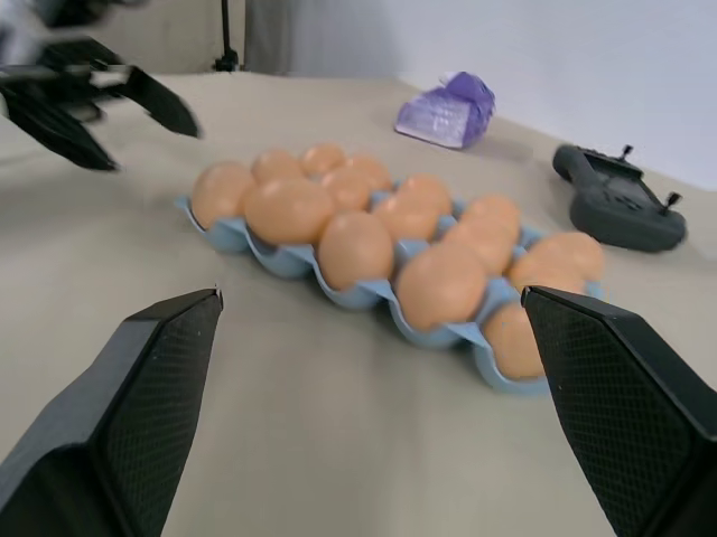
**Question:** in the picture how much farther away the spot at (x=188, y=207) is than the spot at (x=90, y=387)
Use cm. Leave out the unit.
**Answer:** 20.6

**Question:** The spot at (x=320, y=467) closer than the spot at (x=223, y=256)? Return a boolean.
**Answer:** true

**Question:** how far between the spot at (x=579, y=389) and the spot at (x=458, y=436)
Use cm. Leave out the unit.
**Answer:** 11.9

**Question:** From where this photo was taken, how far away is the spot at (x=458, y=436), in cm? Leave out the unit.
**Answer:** 18.7

